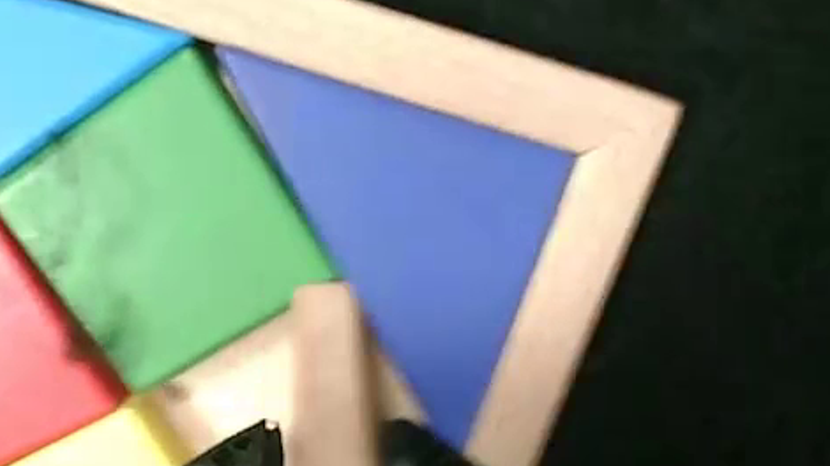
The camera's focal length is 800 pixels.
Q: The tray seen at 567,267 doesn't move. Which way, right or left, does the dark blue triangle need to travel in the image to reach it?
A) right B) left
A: A) right
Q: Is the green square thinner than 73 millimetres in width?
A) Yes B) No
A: A) Yes
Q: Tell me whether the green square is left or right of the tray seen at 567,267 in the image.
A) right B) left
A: B) left
